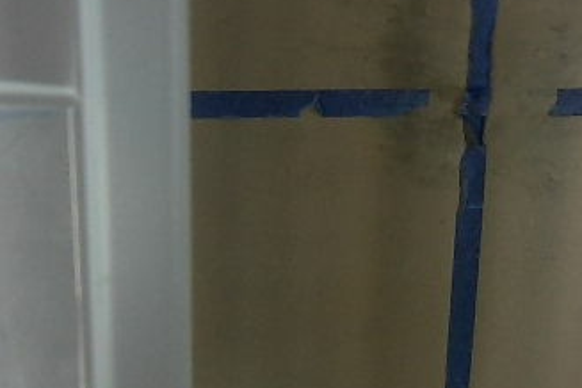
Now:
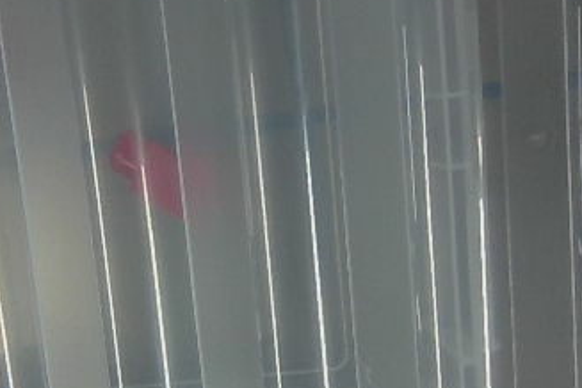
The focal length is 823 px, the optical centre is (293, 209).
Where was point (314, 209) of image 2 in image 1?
out of view
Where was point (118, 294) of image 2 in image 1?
out of view
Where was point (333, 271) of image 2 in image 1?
out of view
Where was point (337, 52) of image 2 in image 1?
out of view
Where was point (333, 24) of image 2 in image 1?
out of view
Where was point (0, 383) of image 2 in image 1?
out of view
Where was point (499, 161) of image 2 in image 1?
out of view
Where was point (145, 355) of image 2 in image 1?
out of view
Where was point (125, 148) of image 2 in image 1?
out of view
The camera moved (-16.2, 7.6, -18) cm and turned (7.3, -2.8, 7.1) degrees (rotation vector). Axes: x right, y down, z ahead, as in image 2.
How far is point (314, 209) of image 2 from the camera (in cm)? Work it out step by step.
In image 1: out of view, so can't triangulate
Estimated depth ≈ 30.8 cm
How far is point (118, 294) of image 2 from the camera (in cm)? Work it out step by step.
In image 1: out of view, so can't triangulate
Estimated depth ≈ 31.4 cm
